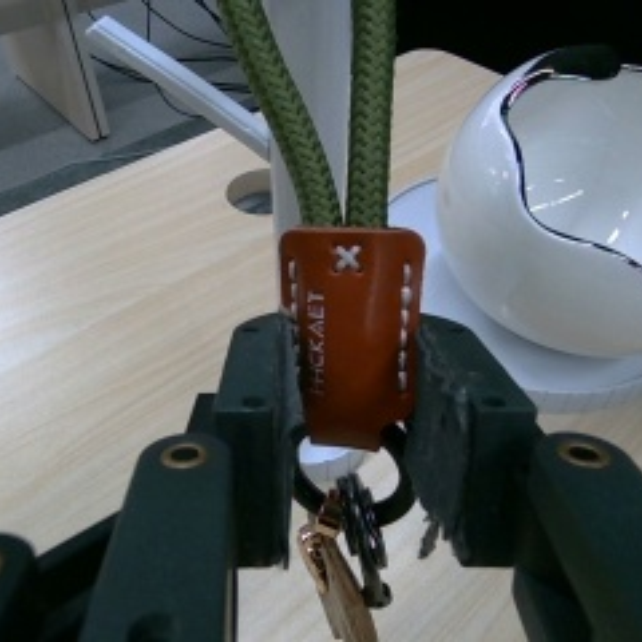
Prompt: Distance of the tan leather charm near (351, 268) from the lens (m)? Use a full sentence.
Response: In camera coordinates, the tan leather charm near (351, 268) has a depth of 0.088 m.

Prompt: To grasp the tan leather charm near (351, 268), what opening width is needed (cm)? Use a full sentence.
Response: The tan leather charm near (351, 268) is approximately 1.9 cm in width.

